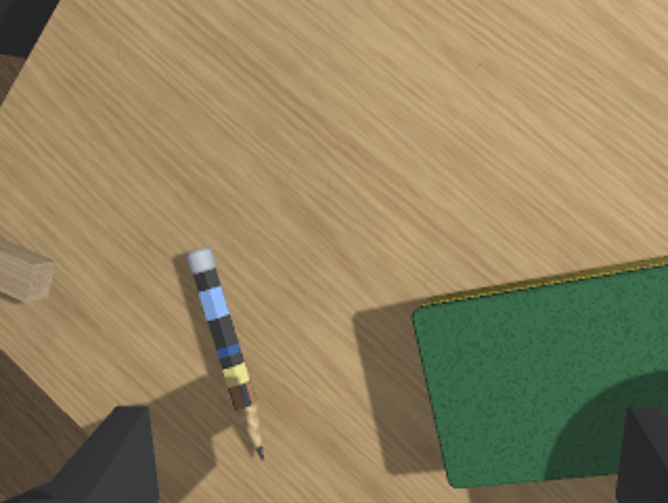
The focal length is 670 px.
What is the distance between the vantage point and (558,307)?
0.22m

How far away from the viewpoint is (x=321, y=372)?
28.8cm

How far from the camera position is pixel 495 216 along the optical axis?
25.2 centimetres

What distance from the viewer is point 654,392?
216mm

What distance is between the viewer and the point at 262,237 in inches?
11.37

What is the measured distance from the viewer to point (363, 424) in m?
0.28

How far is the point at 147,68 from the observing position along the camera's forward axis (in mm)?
298
